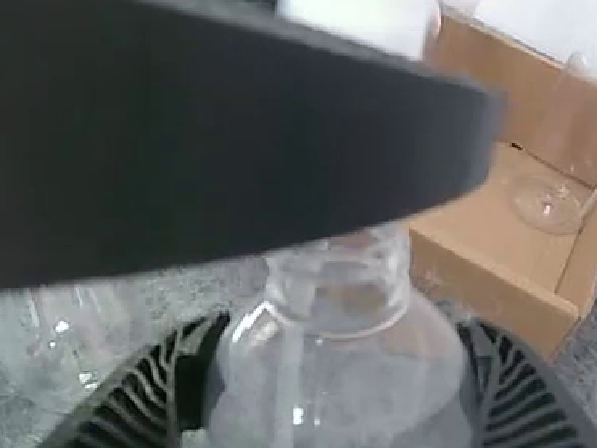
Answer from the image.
As the crow flies, the point at (219, 71) to the held bottle at (335, 353) is 2.0 inches.
As the crow flies, the point at (76, 360) to the point at (192, 414) is 5.7 inches.
As the crow flies, the point at (94, 344) to the point at (570, 15) is 13.9 inches.
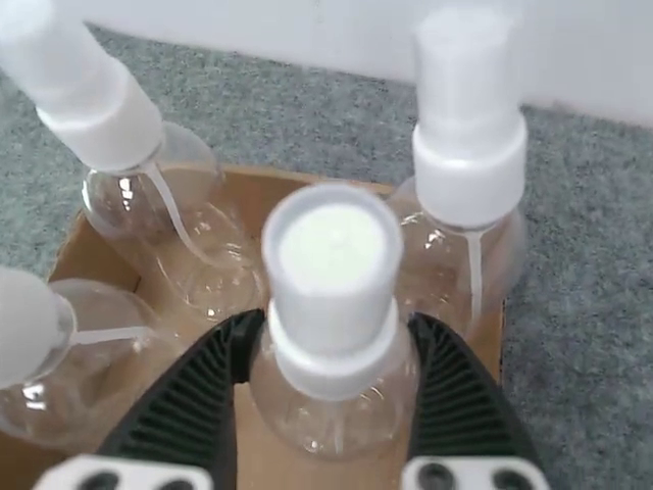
As the crow flies, the point at (186, 49) to the point at (48, 434) is 10.6 inches.
As the crow flies, the point at (597, 85) to the point at (543, 147) is 1.6 inches.
As the crow flies, the point at (454, 395) to the point at (116, 358) is 3.3 inches.
